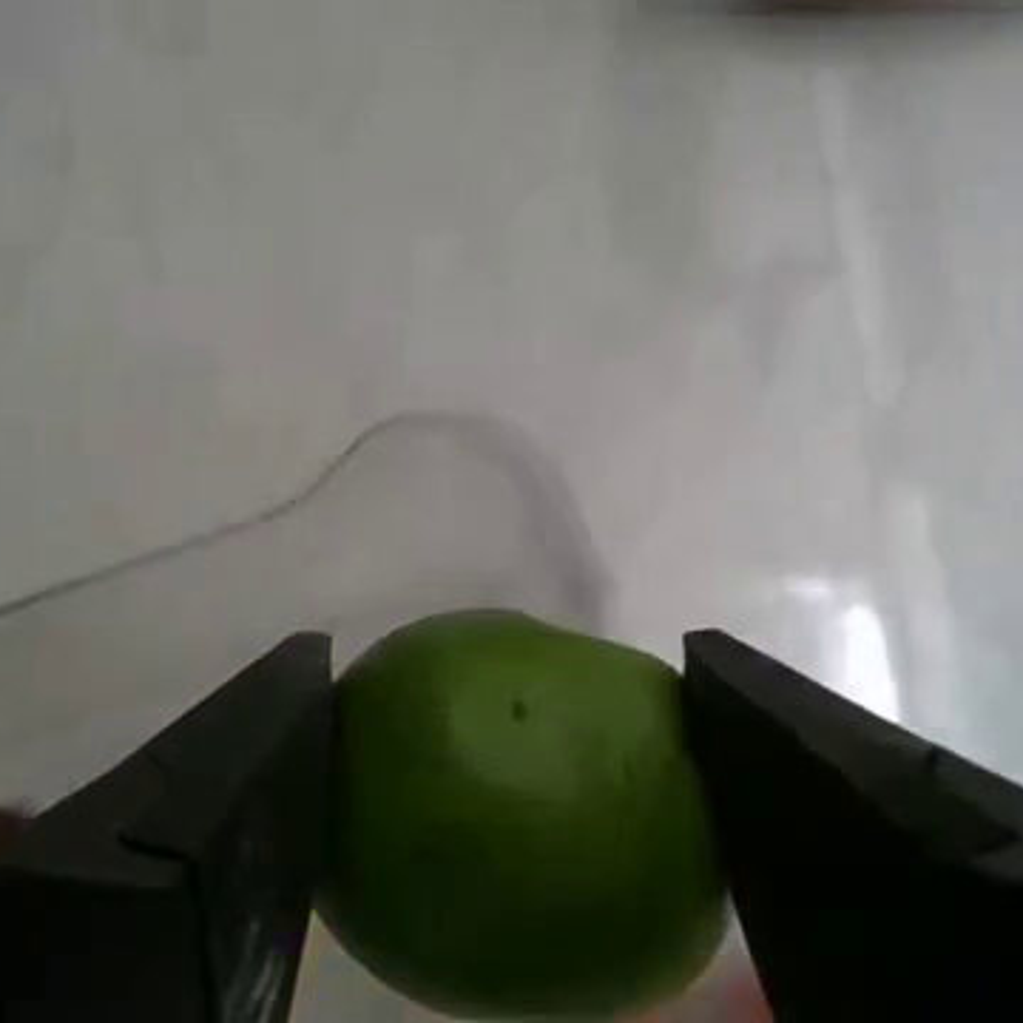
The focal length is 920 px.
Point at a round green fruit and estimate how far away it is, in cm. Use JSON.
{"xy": [521, 811], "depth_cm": 8.8}
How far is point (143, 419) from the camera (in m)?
0.352
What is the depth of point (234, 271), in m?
0.370
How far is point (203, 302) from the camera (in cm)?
36.7
